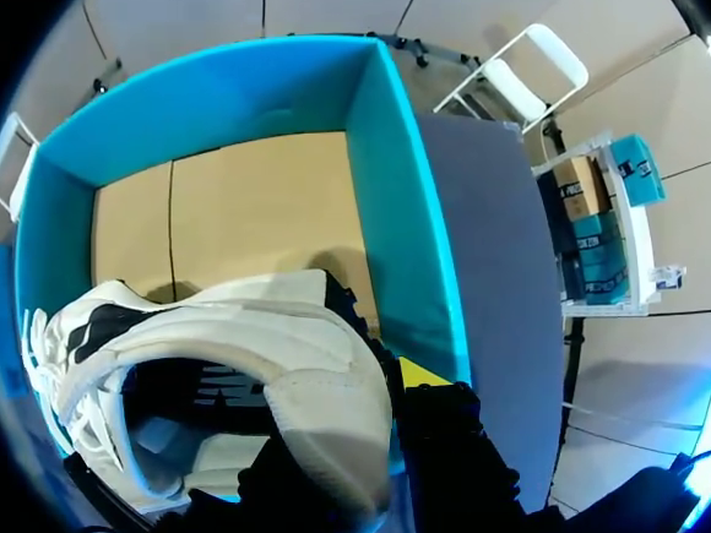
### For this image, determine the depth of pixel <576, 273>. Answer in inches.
Approx. 36.1 inches.

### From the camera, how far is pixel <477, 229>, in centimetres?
Approx. 30.3 centimetres.

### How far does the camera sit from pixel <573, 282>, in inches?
Approx. 37.2 inches.

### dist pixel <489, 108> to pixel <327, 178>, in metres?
Approx. 1.775 metres.

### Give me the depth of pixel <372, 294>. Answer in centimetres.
Approx. 26.2 centimetres.

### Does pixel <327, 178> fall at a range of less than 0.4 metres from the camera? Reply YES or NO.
YES.

